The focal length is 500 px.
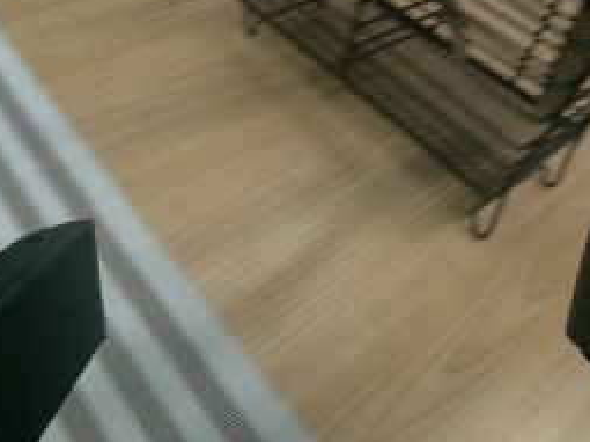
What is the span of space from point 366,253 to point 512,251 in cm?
7.7

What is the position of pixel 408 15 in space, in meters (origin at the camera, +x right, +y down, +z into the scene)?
(0.072, -0.132, 0.322)

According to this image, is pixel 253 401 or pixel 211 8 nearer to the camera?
pixel 253 401

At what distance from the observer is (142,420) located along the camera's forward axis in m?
0.190

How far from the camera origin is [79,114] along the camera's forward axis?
0.919 ft

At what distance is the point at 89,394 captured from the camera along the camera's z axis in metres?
0.194

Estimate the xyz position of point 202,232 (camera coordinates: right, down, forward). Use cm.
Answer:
(-4.5, 0.6, 24.3)

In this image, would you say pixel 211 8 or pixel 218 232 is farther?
pixel 211 8

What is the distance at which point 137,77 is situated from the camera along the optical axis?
303 millimetres

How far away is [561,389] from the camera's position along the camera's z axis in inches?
8.49

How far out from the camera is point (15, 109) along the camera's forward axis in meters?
0.277

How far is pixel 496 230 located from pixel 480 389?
0.291 ft

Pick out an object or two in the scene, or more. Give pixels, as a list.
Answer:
- rack (445,61)

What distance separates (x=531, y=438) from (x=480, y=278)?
74 millimetres

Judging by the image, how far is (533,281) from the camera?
9.72 inches

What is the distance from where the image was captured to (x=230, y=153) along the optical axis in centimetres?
27.5

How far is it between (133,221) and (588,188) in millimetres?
252

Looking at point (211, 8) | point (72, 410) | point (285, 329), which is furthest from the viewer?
point (211, 8)
